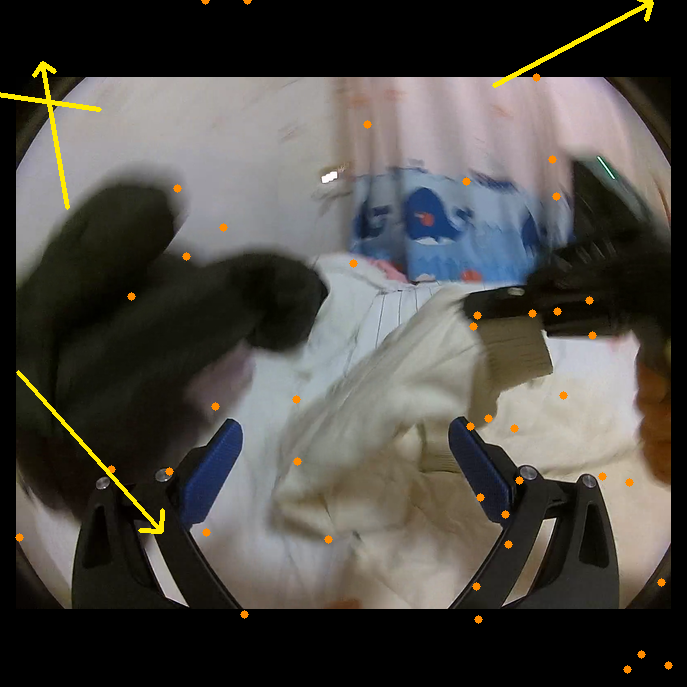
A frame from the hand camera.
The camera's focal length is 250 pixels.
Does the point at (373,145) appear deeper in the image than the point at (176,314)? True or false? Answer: true
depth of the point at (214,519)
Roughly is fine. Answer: approximately 20 centimeters
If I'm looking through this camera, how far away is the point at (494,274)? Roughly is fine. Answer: approximately 89 centimeters
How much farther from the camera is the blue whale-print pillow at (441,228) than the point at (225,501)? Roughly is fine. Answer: approximately 63 centimeters
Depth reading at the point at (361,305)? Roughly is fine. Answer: approximately 78 centimeters
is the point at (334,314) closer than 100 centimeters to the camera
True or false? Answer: true
